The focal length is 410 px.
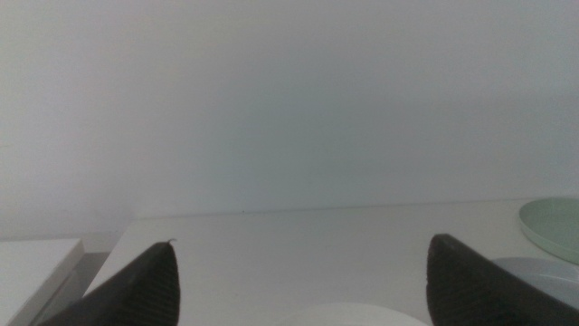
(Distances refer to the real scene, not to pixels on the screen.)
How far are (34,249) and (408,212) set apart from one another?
21.81 inches

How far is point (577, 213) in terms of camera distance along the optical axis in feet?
2.072

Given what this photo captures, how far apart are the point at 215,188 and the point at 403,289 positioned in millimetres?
322

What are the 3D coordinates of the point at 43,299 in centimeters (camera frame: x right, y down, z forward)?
(-29.0, 16.1, 48.7)

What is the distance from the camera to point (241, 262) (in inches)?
20.77

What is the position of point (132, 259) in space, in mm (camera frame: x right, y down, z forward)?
(-207, 127, 546)

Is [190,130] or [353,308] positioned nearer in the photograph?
[353,308]

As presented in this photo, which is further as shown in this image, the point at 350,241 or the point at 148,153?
the point at 148,153

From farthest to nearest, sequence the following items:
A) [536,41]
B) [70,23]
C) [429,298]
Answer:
[536,41] → [70,23] → [429,298]

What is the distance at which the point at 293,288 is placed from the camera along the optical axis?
1.542 feet

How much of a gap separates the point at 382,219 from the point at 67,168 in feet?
1.594

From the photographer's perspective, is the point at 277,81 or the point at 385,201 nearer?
the point at 277,81

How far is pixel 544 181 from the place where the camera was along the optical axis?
0.678 m

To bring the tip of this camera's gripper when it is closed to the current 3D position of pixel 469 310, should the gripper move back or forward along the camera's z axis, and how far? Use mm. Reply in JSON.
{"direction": "back", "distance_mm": 24}

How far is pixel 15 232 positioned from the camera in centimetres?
65.5

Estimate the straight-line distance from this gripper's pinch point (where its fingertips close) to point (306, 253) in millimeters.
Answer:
432

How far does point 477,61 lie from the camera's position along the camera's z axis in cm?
60.5

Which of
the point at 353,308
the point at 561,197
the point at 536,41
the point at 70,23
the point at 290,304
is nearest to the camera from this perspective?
the point at 353,308

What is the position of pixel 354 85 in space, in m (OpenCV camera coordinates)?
(0.096, -0.115, 0.606)

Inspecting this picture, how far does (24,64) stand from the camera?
22.50 inches

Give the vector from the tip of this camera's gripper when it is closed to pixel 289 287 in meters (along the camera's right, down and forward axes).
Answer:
(-0.004, 0.112, 0.353)

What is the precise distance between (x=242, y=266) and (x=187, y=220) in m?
0.173

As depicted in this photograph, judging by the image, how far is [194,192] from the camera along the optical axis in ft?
2.128

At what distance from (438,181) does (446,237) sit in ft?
1.926

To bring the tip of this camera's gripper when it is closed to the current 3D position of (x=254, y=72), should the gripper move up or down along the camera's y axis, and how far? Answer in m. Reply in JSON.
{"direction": "up", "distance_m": 0.162}

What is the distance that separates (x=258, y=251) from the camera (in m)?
0.551

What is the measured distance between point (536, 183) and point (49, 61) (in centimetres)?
76.9
